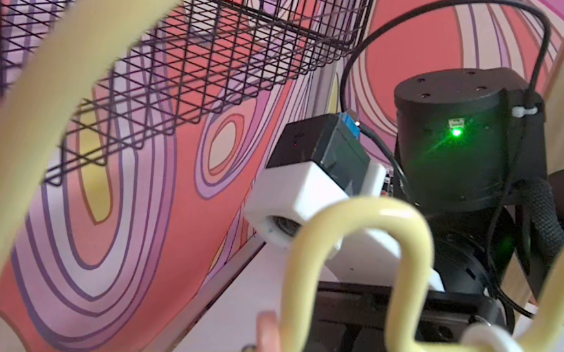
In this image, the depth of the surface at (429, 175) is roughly 23.4 centimeters.
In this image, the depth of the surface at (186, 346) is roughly 51.4 centimeters.
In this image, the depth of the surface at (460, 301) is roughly 19.7 centimeters.
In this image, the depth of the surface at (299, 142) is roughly 18.5 centimeters.
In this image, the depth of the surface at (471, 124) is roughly 21.8 centimeters.
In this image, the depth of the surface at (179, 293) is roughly 56.3 centimeters.
